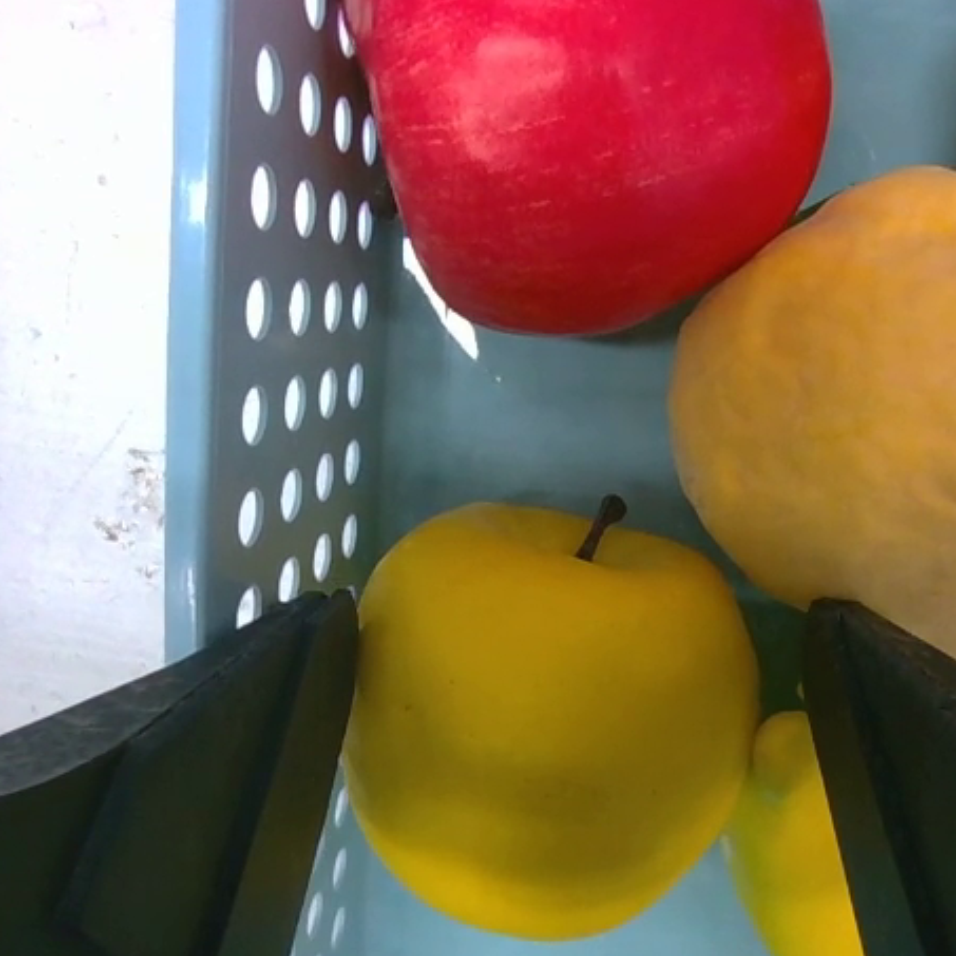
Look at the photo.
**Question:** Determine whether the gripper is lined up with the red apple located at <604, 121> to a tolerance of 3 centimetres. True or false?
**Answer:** false

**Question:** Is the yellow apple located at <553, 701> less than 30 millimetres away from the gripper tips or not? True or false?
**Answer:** true

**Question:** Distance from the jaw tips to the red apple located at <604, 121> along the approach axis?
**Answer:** 3.2 centimetres

